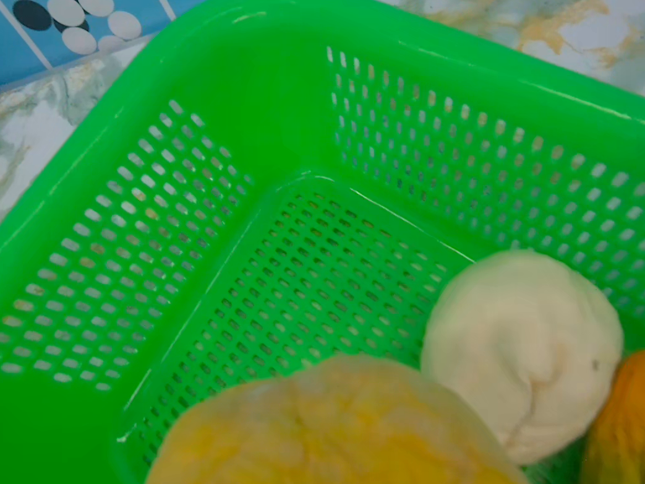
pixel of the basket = (284, 16)
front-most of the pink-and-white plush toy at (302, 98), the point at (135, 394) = Not visible.
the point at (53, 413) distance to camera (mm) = 192
